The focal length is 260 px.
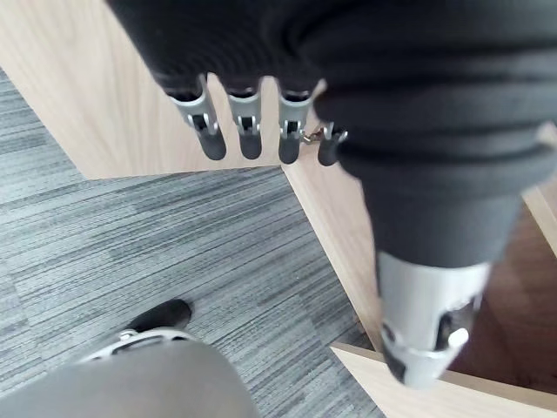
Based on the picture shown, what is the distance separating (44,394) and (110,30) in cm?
27.1

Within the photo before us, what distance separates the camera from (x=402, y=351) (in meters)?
0.07

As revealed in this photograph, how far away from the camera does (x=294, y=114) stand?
0.406 feet

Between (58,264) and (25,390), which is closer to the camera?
(25,390)

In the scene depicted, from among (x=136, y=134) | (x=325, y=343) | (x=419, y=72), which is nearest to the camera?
(x=419, y=72)

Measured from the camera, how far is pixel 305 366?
56.7cm

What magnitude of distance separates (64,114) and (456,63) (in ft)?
1.27

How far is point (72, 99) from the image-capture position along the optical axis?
0.908 ft

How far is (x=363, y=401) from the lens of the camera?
0.59m

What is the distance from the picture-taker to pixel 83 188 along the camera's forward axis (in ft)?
1.68

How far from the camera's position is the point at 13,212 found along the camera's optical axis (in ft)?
1.52

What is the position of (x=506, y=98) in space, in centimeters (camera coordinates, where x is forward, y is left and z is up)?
(3.8, -3.2, 1.7)

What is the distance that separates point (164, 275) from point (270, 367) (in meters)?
0.28

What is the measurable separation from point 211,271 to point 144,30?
0.53 meters

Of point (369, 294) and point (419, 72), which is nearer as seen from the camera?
point (419, 72)

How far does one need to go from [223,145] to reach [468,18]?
138 millimetres

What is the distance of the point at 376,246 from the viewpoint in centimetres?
6.4

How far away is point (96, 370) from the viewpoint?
7.18 inches

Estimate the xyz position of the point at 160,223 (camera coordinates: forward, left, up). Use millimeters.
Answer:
(542, 258, -14)

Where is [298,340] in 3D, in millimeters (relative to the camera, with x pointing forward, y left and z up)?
(577, -28, -273)

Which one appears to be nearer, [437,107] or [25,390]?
[437,107]

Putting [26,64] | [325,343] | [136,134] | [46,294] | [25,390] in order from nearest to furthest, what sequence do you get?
[25,390] < [26,64] < [136,134] < [46,294] < [325,343]

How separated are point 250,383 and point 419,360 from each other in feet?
1.81
